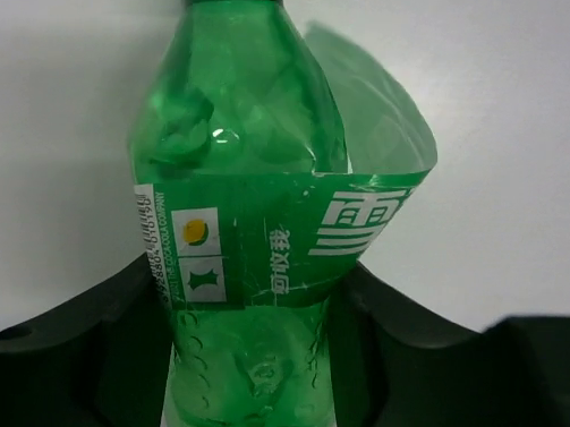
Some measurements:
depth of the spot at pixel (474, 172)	17 centimetres
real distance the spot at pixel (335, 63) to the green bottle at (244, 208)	9 centimetres
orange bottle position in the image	not found
